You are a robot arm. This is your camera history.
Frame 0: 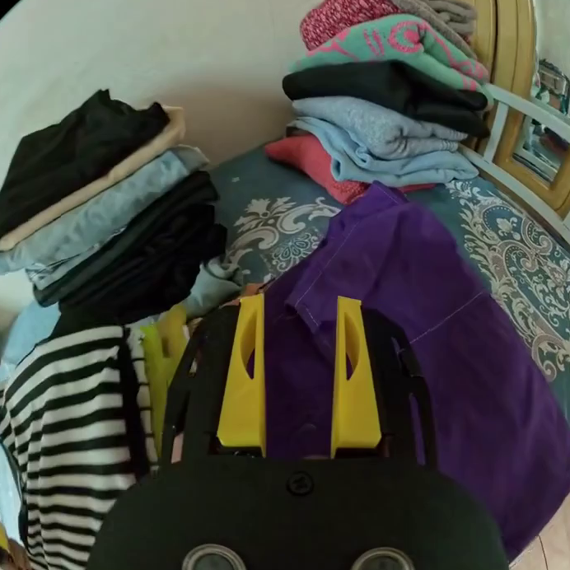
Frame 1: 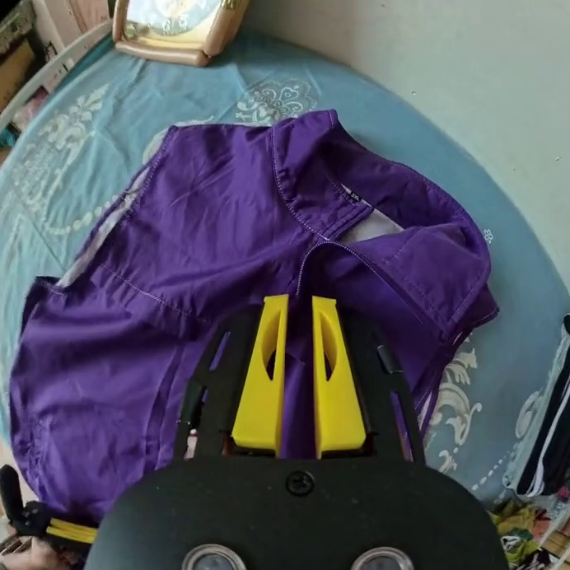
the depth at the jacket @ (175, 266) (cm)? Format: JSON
{"result_cm": 26.5}
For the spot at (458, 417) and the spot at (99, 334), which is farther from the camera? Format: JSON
{"result": "spot at (458, 417)"}
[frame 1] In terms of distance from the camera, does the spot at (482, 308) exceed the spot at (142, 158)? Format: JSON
{"result": false}
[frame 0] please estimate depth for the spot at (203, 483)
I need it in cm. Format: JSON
{"result_cm": 4.1}
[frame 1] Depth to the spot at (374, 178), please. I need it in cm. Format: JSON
{"result_cm": 28.0}
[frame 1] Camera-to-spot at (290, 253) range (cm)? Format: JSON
{"result_cm": 24.8}
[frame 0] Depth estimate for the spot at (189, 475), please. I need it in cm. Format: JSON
{"result_cm": 4.2}
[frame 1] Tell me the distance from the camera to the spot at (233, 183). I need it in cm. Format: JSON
{"result_cm": 28.1}
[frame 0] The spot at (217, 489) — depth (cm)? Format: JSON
{"result_cm": 3.9}
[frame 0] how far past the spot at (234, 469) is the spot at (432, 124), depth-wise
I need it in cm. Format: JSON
{"result_cm": 32.4}
